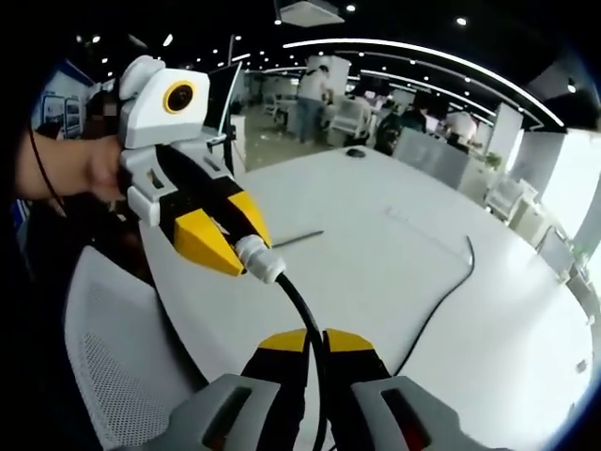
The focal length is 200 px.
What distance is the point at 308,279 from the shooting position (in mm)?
348

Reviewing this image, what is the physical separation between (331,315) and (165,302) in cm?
28.6

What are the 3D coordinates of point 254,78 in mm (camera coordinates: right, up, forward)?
(-1421, 4024, 3856)

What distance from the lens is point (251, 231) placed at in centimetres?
12.6

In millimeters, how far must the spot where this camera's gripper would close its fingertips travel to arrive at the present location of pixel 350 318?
197

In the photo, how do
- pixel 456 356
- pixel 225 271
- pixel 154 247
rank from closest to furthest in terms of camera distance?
pixel 225 271
pixel 456 356
pixel 154 247

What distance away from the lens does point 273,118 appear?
12.907 ft

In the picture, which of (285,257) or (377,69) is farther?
(377,69)

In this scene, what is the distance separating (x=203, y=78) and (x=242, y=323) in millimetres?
309

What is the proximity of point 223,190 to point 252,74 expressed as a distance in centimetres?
562.7

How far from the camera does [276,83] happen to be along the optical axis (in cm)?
398.2

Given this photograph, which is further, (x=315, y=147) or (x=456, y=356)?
(x=315, y=147)

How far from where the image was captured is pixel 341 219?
496mm

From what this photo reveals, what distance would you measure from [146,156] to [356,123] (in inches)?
114.85

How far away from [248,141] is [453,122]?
3443 mm

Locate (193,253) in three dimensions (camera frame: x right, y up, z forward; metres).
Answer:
(-0.069, -0.012, 0.104)

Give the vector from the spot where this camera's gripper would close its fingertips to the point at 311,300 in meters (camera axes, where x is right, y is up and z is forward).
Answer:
(-0.001, -0.048, 0.191)

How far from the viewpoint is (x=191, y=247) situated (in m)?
0.10

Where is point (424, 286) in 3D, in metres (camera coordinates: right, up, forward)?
(0.241, -0.110, 0.357)

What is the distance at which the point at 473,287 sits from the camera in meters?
0.36

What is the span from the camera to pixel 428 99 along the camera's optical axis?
220.9cm

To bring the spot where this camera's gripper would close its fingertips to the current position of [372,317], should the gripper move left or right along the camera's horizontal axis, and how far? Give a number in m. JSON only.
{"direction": "right", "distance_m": 0.101}

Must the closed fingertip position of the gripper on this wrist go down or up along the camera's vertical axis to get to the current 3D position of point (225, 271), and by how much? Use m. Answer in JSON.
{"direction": "up", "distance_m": 0.040}

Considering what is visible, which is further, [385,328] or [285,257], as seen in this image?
[285,257]

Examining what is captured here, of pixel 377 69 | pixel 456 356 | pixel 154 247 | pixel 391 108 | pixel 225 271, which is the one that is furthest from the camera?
pixel 377 69

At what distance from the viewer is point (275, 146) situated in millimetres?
3171

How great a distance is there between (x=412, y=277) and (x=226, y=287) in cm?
36.5
